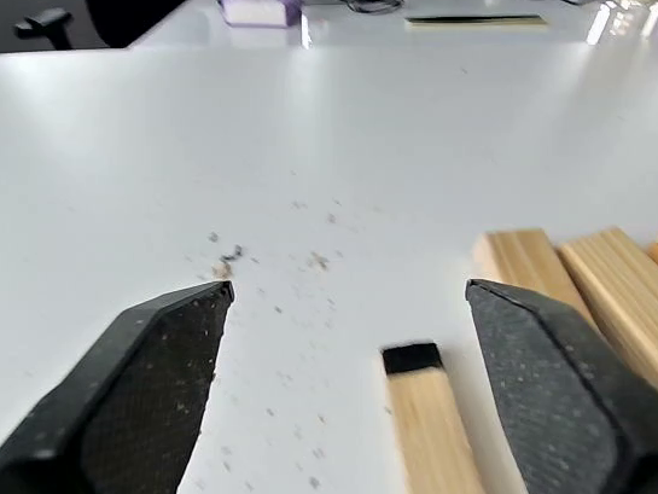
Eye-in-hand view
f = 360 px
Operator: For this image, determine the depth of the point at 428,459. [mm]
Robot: The depth is 126 mm.
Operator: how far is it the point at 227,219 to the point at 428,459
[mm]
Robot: I'd say 172 mm.
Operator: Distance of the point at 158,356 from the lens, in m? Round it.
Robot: 0.07 m.
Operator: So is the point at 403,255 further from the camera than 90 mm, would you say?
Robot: yes
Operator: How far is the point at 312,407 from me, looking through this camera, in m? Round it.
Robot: About 0.14 m from the camera.
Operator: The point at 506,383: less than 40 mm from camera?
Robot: no
